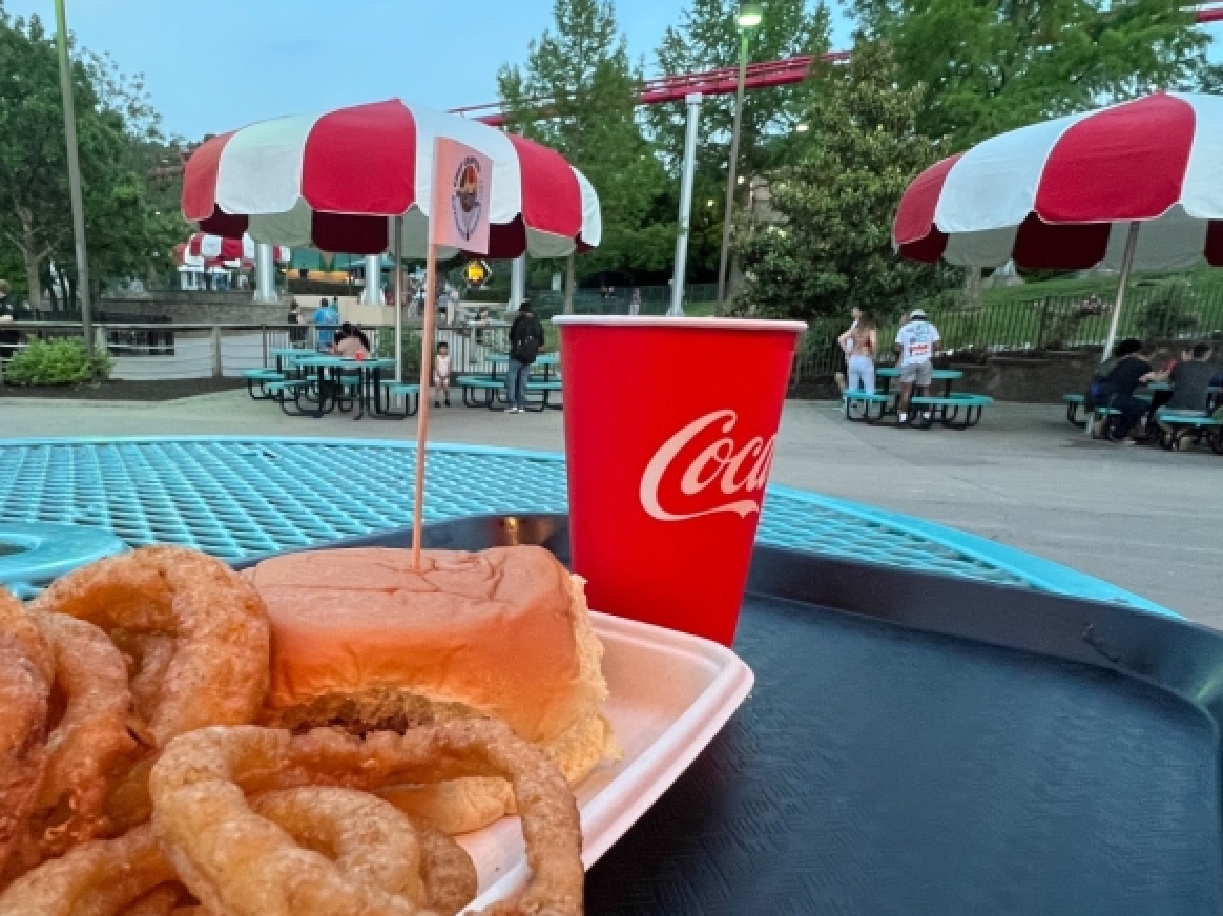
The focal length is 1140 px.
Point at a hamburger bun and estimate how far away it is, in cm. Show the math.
Location: (438, 656)
Edge pixels: (261, 599), (602, 698)
Apparent span = sqrt((602 - 261)^2 + (698 - 599)^2) = 355 px
True span ≈ 9.4 cm
Depth = focal length * true span / apparent span = 1140 * 9.4 / 355 = 30.2 cm
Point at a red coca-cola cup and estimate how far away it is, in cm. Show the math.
Location: (671, 461)
Edge pixels: (662, 622), (675, 322)
Apparent span = sqrt((675 - 662)^2 + (622 - 322)^2) = 300 px
True span ≈ 10.0 cm
Depth = focal length * true span / apparent span = 1140 * 10.0 / 300 = 38.0 cm
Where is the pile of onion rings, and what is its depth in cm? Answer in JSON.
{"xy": [127, 833], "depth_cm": 23.9}
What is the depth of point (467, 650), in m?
0.297
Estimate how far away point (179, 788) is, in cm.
20.7
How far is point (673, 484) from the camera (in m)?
0.375
